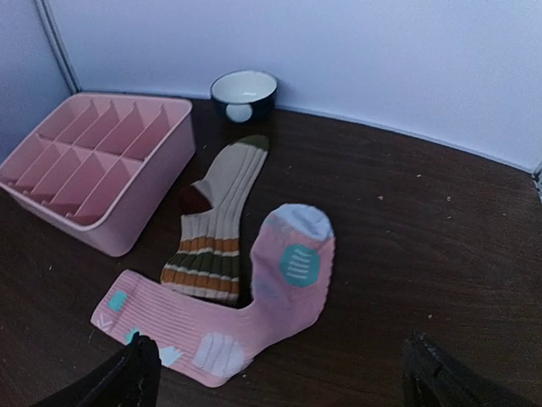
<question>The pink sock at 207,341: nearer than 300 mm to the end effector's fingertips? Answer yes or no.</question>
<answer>Yes.</answer>
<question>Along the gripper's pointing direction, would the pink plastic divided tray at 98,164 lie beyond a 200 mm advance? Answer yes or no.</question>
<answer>Yes.</answer>
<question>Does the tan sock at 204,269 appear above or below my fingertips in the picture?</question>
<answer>Above.</answer>
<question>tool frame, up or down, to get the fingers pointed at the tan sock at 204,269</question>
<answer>Down.</answer>
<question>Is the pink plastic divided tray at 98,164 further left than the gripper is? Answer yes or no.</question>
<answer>Yes.</answer>
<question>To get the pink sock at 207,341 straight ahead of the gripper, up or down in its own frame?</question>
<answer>Down.</answer>
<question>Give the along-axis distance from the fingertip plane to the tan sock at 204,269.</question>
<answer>180 mm.</answer>
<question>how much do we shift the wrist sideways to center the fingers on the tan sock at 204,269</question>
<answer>78 mm left.</answer>
